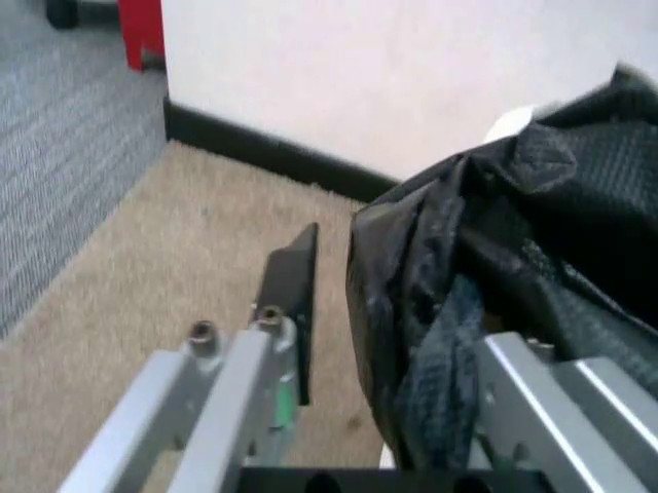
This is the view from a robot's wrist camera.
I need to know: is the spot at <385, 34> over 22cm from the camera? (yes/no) yes
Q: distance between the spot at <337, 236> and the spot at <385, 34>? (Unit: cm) 22.5cm
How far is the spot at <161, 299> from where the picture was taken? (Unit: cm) 40.0cm
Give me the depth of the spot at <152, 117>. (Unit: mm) 620mm
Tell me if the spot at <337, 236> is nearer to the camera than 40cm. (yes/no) no
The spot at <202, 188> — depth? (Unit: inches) 20.7in
